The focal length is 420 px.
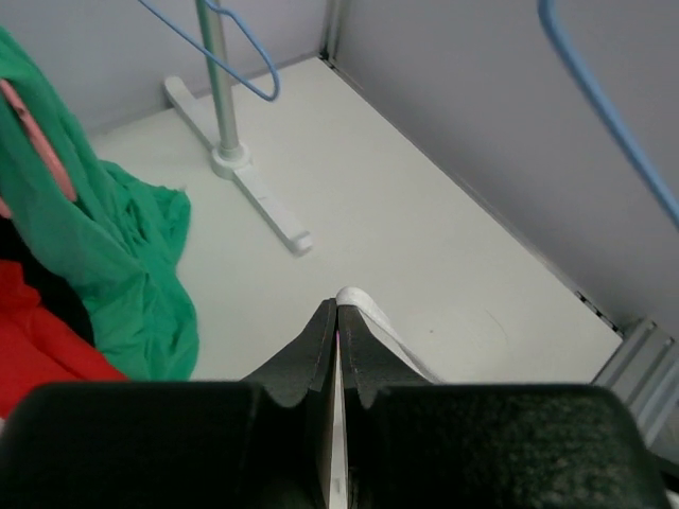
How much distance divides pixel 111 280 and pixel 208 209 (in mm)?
207

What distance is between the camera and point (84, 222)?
0.309 m

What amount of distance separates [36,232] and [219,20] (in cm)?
27.1

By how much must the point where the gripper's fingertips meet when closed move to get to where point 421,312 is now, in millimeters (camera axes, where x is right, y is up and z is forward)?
(107, -51, 405)

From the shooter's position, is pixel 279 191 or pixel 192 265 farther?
pixel 279 191

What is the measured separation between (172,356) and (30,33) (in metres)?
0.423

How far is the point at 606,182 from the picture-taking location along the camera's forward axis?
22.07 inches

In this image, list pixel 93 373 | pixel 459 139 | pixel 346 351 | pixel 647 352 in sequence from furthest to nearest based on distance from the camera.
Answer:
1. pixel 459 139
2. pixel 647 352
3. pixel 93 373
4. pixel 346 351

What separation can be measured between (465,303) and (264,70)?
0.550 metres

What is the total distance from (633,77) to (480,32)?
8.41 inches

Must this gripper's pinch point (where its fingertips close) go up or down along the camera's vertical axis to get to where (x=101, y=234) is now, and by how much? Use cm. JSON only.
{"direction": "up", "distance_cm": 3.8}

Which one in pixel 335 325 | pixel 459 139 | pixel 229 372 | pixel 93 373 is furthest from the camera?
pixel 459 139

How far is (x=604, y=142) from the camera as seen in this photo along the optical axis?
1.760ft

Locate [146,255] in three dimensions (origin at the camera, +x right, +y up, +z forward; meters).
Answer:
(-0.221, 0.007, 0.469)

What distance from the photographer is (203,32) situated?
1.405 feet

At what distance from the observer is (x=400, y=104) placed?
77.1 centimetres

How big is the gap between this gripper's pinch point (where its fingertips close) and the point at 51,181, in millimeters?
227

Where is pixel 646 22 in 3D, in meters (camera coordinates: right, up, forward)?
(0.329, 0.258, 0.446)

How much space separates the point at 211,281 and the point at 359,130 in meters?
0.365

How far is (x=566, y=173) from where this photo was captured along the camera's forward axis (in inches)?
23.49

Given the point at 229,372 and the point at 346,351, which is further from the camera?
the point at 229,372

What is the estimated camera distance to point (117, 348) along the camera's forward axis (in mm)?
412

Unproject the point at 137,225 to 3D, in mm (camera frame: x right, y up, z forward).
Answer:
(-250, 44, 505)

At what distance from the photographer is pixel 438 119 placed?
2.367 feet

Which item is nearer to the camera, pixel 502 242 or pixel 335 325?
pixel 335 325

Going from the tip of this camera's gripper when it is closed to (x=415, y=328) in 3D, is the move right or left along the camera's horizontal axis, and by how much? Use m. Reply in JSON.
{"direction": "right", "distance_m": 0.097}

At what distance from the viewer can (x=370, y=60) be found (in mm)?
775
